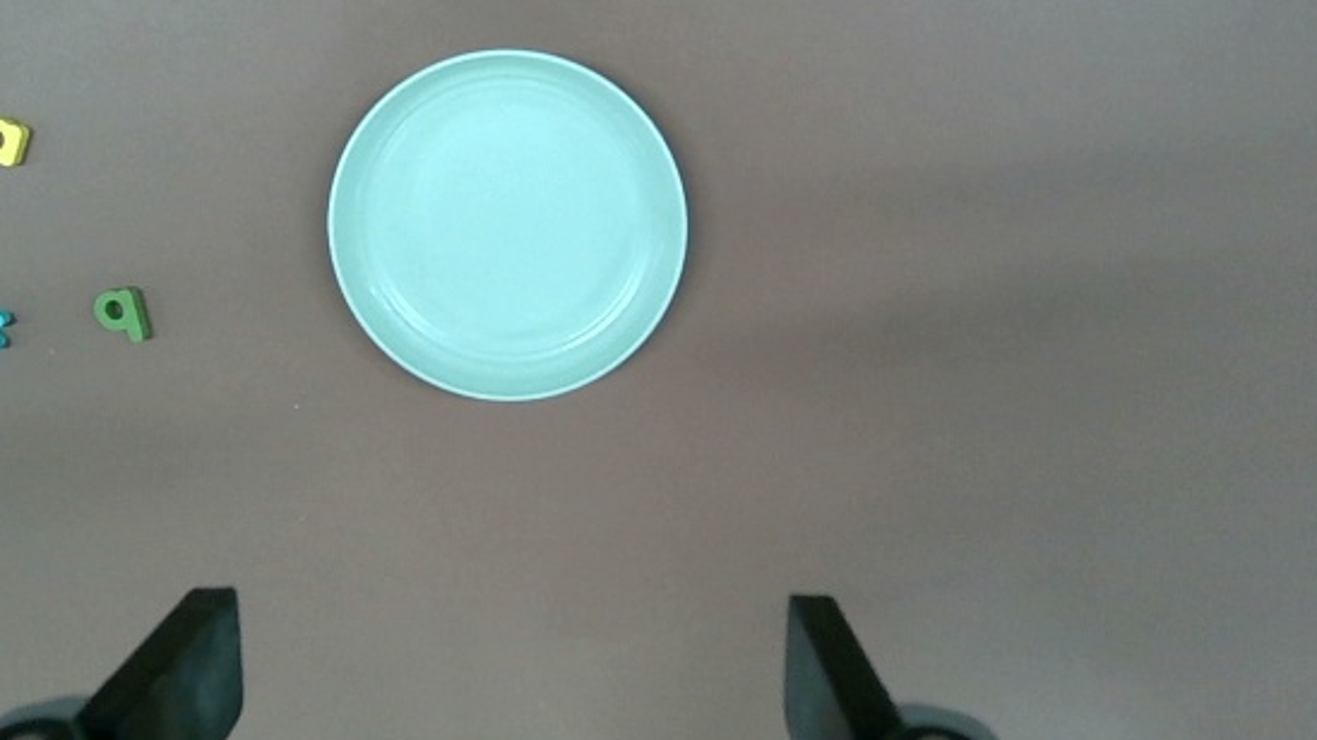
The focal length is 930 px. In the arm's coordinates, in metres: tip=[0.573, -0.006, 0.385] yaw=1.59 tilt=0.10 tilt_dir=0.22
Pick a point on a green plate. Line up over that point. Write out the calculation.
Green plate: pixel (510, 227)
Going straight down, the gripper lands at: (543, 237)
Offset right in the picture ≈ -0.019 m
Offset up in the picture ≈ 0.006 m
Picture right, in the arm's axes = (cos(yaw), sin(yaw)) = (cos(1.59), sin(1.59)) = (-0.019, 1.000)
Picture up, in the arm's axes = (-sin(yaw), cos(yaw)) = (-1.000, -0.019)
Move = offset right × picture right + offset up × picture up = -0.019 × (-0.019, 1.000) + 0.006 × (-1.000, -0.019) = (-0.006, -0.019) m
Goal = tip + move = (0.573, -0.006) + (-0.006, -0.019) = (0.567, -0.025) m
Distance to move = √((-0.006)² + (-0.019)²) = 0.01992 m
Lined up before moving (within 0.02 m)? 0.01992 < 0.02, so yes
